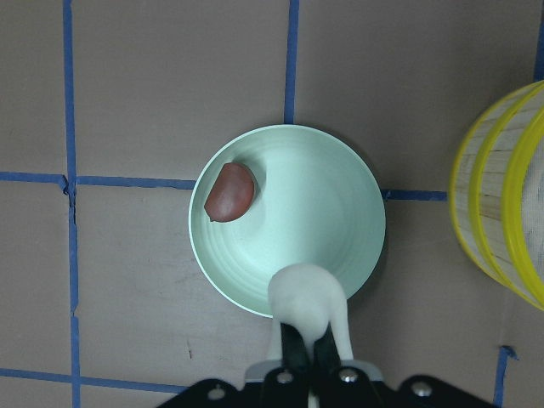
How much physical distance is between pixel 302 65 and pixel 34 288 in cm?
39.0

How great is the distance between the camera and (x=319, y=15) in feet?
1.286

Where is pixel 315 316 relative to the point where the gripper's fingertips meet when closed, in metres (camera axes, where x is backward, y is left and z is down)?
(0.013, -0.003, -0.016)

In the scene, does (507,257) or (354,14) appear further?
(354,14)

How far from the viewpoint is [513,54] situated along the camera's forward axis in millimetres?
382

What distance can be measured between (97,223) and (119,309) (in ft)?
0.331

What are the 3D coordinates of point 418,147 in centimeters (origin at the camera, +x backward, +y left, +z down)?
(-40.0, -14.6, -5.9)

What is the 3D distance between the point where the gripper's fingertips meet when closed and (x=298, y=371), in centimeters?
4.1

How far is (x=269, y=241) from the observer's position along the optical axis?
16.49 inches

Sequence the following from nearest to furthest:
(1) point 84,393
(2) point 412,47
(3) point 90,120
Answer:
(2) point 412,47
(3) point 90,120
(1) point 84,393

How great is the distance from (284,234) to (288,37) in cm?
20.0

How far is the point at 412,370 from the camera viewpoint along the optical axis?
16.89 inches

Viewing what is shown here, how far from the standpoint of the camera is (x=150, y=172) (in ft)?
1.396

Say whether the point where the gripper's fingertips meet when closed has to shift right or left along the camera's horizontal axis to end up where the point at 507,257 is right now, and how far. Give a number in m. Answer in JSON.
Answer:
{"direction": "right", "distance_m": 0.167}

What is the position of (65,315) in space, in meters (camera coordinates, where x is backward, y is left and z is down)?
(-0.454, 0.240, 0.127)

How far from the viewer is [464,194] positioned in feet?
1.191

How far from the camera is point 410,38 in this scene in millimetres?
388

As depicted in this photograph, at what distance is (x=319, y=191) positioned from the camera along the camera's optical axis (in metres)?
0.408

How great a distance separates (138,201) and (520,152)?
1.176 feet

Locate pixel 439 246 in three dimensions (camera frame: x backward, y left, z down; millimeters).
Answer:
(-411, -172, 43)

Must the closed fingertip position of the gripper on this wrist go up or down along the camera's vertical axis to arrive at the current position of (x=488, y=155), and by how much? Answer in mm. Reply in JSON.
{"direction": "up", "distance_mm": 98}

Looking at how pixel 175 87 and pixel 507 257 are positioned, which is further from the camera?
pixel 175 87

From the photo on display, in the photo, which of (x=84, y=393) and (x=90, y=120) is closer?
(x=90, y=120)

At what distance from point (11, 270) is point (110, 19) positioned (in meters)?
0.303

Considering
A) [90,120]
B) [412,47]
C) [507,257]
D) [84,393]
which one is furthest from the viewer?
[84,393]

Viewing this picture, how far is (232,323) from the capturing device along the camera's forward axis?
439mm

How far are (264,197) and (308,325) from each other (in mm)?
273
